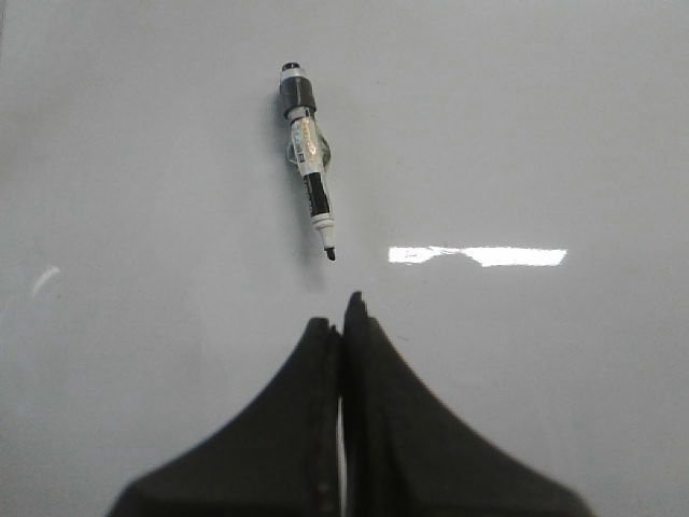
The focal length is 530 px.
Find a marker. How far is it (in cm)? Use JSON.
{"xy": [307, 150], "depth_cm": 35.5}
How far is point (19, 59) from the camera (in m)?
0.396
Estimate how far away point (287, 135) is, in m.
0.384
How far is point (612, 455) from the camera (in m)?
0.344
